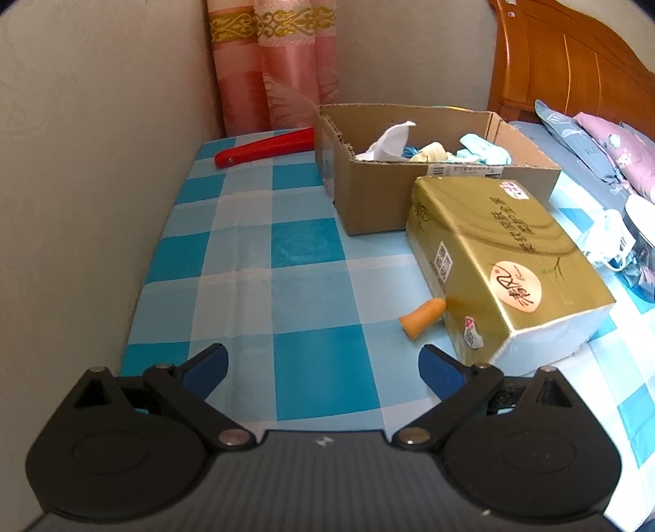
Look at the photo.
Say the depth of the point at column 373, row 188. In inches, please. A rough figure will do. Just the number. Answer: 8
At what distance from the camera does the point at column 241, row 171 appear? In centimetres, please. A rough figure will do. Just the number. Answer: 33
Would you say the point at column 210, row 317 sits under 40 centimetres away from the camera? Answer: yes
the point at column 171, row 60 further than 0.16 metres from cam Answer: yes
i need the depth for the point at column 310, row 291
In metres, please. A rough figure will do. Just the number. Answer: 0.21
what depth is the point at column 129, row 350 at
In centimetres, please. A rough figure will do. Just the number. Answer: 18
